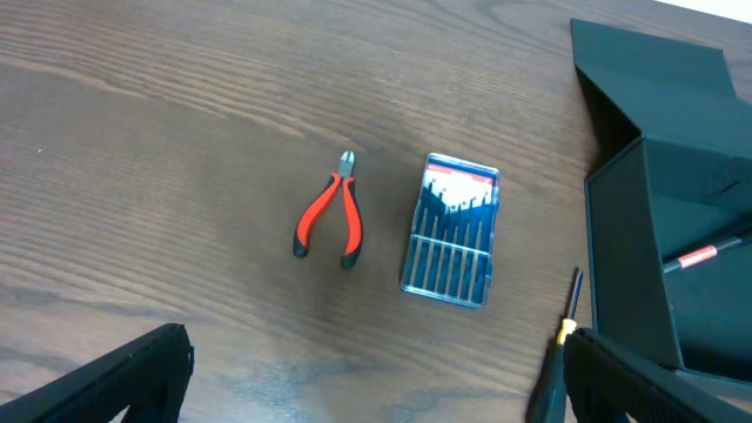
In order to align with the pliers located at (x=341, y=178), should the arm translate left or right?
left
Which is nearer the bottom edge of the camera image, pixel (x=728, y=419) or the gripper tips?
pixel (x=728, y=419)
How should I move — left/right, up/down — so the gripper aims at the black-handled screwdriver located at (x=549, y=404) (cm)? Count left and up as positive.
[-13.0, -18.5]
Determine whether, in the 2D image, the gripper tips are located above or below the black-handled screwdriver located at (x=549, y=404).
above
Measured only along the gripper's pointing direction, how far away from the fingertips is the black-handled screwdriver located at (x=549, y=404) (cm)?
12.3
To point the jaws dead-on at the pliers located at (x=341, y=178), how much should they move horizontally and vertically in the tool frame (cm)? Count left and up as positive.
[3.3, -5.2]
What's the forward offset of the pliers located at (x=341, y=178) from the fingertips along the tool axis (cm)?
25.2
